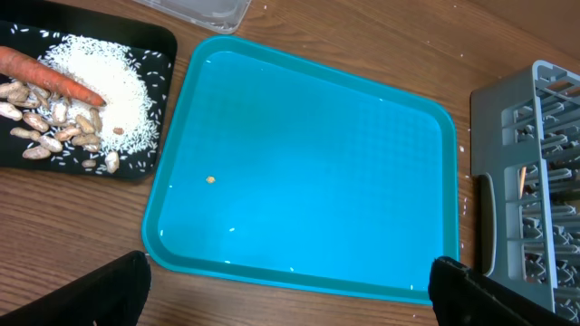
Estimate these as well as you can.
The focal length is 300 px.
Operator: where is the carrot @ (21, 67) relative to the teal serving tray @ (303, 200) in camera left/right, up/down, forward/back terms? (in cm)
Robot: left 28.8cm, up 14.5cm, back 8.3cm
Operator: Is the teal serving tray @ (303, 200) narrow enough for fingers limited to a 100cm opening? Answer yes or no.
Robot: yes
